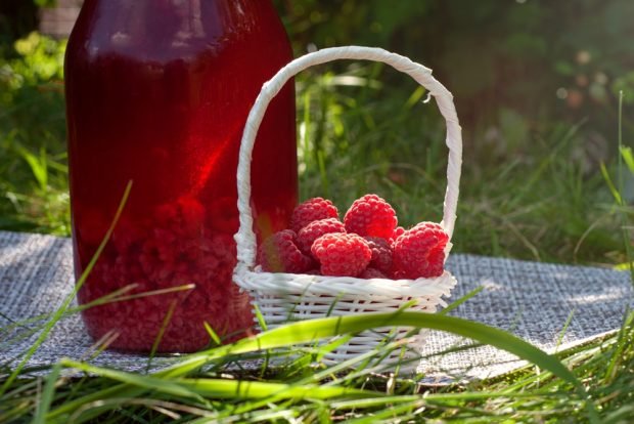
<question>Q: distance between the woven basket rim located at (x=341, y=284) and the point at (x=198, y=241)?</question>
<answer>8 centimeters</answer>
<question>Distance of the pile of raspberries located at (x=354, y=242) relative to the white woven handle located at (x=321, y=58)?</question>
<answer>7 centimeters</answer>
<question>What is the distance between the white wicker basket located at (x=342, y=289) and the point at (x=180, y=199), measured point to point?</question>
<answer>9 centimeters</answer>
<question>From this vantage point, how far off is the raspberry located at (x=342, y=254)?</question>
<answer>53 centimeters</answer>
<question>i need the depth for the point at (x=198, y=241)</question>
<answer>58 centimeters</answer>
